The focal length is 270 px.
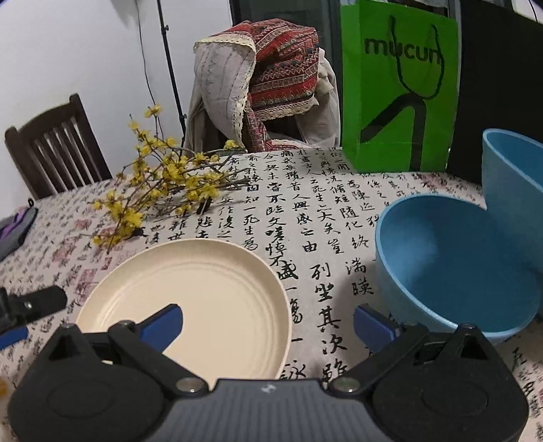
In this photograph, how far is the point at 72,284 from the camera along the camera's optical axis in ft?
0.89

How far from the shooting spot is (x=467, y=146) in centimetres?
35.3

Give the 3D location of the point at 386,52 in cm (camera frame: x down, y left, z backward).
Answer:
(-24.0, -16.0, -29.4)

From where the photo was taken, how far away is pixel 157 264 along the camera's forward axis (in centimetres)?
26.7

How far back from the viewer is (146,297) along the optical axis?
9.70 inches

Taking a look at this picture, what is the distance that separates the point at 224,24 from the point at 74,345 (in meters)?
1.84

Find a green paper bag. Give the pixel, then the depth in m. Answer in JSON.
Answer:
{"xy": [397, 89], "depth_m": 0.327}

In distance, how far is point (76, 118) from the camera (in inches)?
32.03

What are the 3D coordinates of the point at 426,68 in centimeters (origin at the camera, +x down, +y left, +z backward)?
(-23.2, -22.9, -29.9)

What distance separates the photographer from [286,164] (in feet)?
1.50

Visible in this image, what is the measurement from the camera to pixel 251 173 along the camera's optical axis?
0.44 m

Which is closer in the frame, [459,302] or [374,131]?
[459,302]

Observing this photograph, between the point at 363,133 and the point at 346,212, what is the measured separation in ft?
0.45

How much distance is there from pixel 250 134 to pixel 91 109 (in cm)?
85.2

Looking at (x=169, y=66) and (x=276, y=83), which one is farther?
(x=169, y=66)

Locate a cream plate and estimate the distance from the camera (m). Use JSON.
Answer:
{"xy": [204, 282], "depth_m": 0.256}

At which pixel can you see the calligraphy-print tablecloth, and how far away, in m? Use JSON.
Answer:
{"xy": [304, 214], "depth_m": 0.336}

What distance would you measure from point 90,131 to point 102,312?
100.7cm

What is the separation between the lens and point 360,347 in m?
0.19
